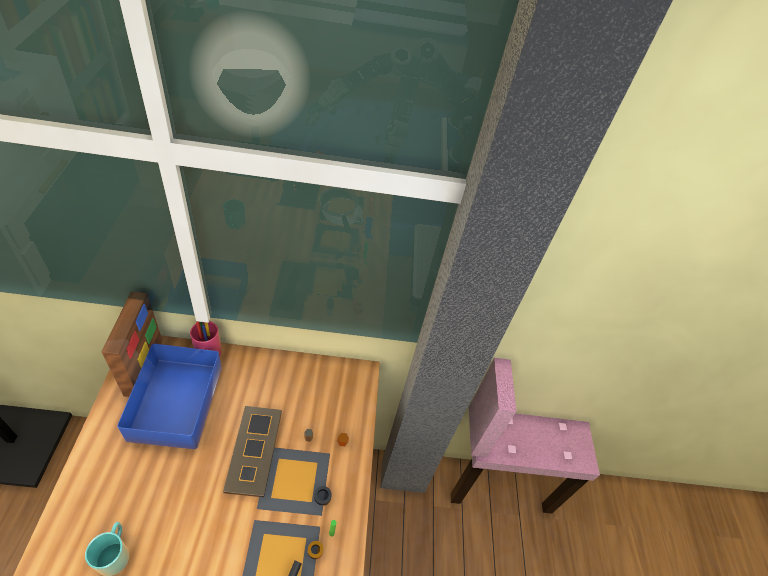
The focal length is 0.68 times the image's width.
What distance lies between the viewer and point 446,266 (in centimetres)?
134.7

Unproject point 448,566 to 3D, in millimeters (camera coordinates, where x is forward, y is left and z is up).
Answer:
(2192, -266, -1149)

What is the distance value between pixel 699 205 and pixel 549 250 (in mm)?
370

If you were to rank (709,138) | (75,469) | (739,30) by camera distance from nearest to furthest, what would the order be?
(739,30)
(709,138)
(75,469)

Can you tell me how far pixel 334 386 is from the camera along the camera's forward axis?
1833 millimetres

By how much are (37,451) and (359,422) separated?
150.1 centimetres

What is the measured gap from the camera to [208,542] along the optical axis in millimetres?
1469

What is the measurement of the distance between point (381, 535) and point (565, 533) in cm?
81.6

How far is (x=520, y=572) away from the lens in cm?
221.1

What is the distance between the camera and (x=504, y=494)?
95.18 inches

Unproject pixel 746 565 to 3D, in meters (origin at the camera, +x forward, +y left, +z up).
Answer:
(2.344, -1.600, -1.225)

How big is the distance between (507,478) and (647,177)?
1.67 metres

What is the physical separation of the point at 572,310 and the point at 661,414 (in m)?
0.80

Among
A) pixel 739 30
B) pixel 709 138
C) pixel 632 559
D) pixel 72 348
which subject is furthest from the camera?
pixel 632 559

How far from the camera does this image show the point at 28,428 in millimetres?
2317

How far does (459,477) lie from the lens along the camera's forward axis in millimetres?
2443

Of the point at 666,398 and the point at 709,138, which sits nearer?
the point at 709,138

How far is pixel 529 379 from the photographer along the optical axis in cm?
195.2

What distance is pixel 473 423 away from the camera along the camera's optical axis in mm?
2029

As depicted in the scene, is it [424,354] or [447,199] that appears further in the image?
[424,354]

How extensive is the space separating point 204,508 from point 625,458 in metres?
1.83

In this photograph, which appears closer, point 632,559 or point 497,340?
point 497,340

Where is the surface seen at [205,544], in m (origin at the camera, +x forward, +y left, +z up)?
(1.465, 0.492, -0.707)
